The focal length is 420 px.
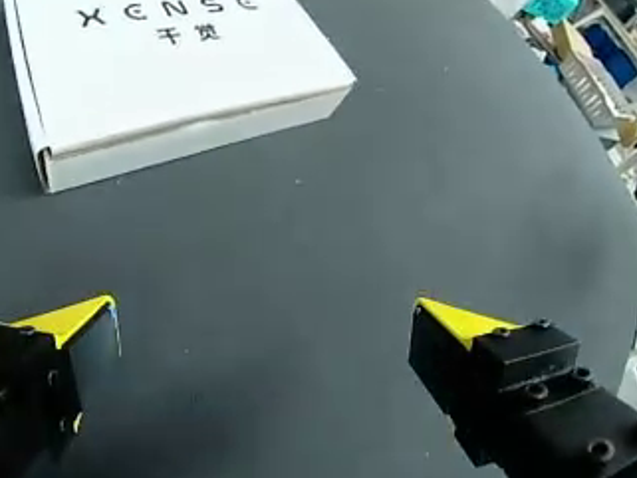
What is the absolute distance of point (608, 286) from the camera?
0.41 m

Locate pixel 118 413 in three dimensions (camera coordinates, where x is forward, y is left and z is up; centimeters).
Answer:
(15.7, 8.3, -8.0)

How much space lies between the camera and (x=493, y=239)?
0.32 meters

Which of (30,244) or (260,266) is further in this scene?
(260,266)

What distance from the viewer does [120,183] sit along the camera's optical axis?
19.7 cm

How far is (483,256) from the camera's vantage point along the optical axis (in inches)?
12.14

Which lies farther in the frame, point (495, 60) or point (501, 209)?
point (495, 60)

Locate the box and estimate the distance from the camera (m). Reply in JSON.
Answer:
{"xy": [167, 66], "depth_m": 0.192}

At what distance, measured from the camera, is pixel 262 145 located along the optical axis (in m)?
0.25

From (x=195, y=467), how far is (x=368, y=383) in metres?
0.10

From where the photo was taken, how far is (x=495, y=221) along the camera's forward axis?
1.097 ft

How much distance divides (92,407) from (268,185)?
0.15 meters

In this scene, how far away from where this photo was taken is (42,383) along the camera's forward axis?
67 mm

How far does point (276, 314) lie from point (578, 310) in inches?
12.29

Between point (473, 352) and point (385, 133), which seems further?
point (385, 133)

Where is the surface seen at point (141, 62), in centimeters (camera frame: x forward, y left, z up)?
(18.5, 8.9, 8.8)

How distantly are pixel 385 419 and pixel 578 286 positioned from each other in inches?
10.85

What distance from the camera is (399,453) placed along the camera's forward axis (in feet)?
0.70
